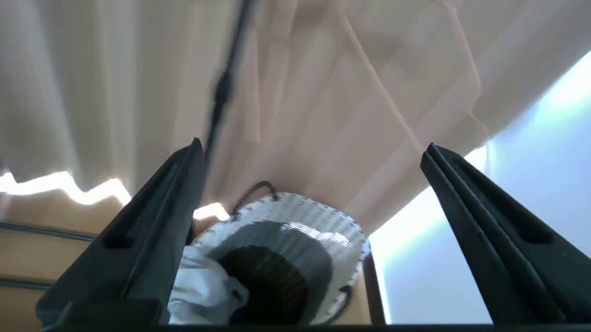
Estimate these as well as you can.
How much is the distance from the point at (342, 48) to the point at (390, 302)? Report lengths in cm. around 85.9 centimetres
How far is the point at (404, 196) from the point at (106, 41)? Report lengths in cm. around 97.2 centimetres
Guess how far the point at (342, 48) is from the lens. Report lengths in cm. around 72.9 centimetres
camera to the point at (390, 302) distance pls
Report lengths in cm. around 105.2 centimetres
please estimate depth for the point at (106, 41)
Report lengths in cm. around 66.4 centimetres
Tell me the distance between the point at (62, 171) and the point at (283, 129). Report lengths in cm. around 73.5 centimetres
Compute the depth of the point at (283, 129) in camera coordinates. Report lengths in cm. around 92.0 centimetres
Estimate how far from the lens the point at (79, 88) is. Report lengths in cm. around 70.9 centimetres
